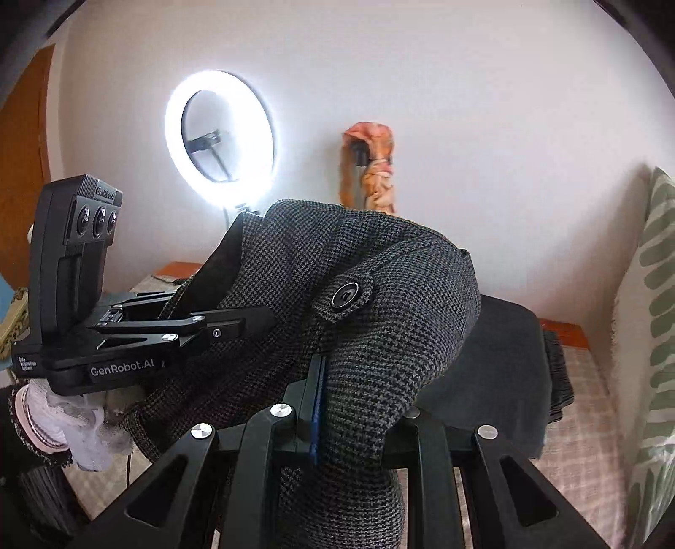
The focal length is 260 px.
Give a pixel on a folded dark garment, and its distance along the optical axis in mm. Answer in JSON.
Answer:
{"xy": [498, 368], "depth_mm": 264}

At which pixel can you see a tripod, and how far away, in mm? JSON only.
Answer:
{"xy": [220, 139], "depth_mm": 416}

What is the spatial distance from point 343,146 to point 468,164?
0.674 feet

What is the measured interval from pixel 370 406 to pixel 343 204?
1.308ft

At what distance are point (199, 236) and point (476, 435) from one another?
2.465 feet

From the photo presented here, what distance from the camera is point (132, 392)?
110 millimetres

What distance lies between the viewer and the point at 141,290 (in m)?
0.58

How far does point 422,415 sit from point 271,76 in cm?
54.4

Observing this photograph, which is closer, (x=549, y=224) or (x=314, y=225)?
(x=314, y=225)

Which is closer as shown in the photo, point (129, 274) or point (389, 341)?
point (389, 341)

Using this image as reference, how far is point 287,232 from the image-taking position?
0.536 ft

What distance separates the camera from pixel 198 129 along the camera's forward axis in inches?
15.52

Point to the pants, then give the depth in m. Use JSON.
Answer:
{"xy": [380, 304], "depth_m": 0.114}

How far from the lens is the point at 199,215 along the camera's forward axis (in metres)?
0.60

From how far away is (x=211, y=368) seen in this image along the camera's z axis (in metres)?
0.13

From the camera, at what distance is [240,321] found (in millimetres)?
143

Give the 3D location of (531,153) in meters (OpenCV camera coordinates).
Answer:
(0.312, -0.228, 0.295)

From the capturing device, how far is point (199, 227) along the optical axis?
0.62 metres

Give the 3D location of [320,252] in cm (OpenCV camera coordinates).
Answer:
(-1.2, -2.4, 15.6)

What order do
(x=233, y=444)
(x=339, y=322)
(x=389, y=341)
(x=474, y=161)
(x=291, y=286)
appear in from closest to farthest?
(x=233, y=444) < (x=389, y=341) < (x=339, y=322) < (x=291, y=286) < (x=474, y=161)
